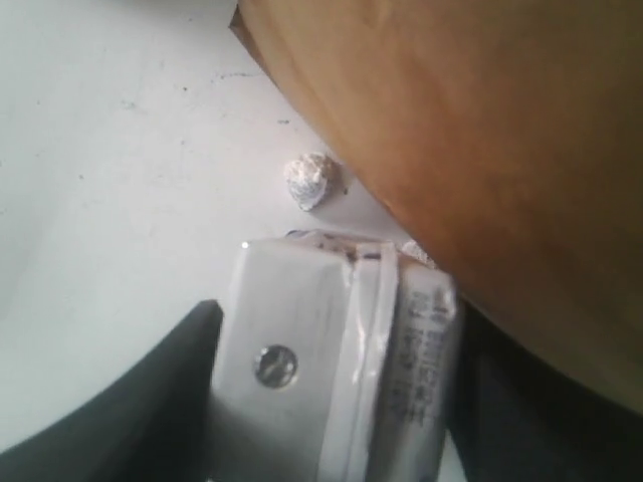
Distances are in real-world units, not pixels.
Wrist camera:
Prompt: How far would I have to move to get from the spot at pixel <352, 459> to the spot at pixel <70, 372> in a straight line? A rough figure will do.
Response: About 15 cm.

Prompt: How far would I have to move to get from the spot at pixel <35, 427> to the spot at pixel <15, 240> in a straight line? A rough figure will do.
Response: About 7 cm.

Prompt: How far would I have to move to get from the spot at pixel <127, 28> to the spot at pixel <273, 126> in a straight line? A rough figure will do.
Response: About 7 cm.

